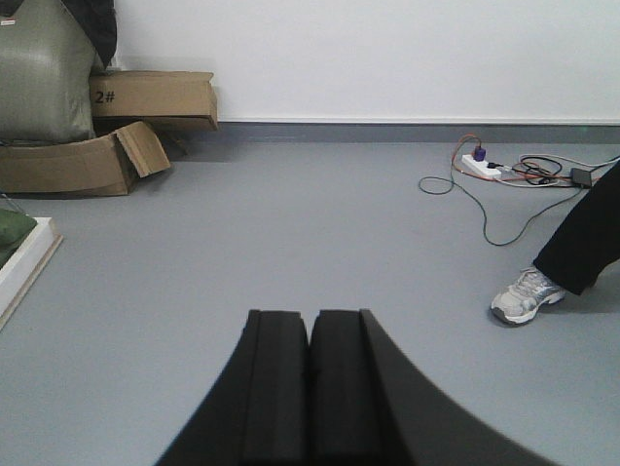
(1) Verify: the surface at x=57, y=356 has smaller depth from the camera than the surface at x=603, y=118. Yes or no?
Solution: Yes.
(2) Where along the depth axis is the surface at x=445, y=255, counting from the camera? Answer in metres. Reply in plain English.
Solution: The surface at x=445, y=255 appears at a camera distance of 1.70 m.
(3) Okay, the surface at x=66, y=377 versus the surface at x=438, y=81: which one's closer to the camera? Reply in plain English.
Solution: Comparing how far the surface at x=66, y=377 and the surface at x=438, y=81 are from the camera, the nearer is the surface at x=66, y=377.
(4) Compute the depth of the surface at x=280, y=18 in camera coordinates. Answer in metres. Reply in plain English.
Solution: The camera is separated from the surface at x=280, y=18 by 2.12 m.
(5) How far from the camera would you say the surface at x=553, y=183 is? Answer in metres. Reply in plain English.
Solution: In this image, the depth of the surface at x=553, y=183 is roughly 2.16 m.
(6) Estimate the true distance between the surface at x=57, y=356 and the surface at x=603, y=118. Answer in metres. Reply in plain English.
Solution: distance from the surface at x=57, y=356 to the surface at x=603, y=118 is roughly 2.61 m
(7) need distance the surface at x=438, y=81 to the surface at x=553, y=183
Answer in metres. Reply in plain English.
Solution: The straight-line distance between the surface at x=438, y=81 and the surface at x=553, y=183 is 0.71 m.
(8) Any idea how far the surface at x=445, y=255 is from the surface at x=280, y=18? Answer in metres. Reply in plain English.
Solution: A straight line from the surface at x=445, y=255 to the surface at x=280, y=18 would be 1.27 m long.
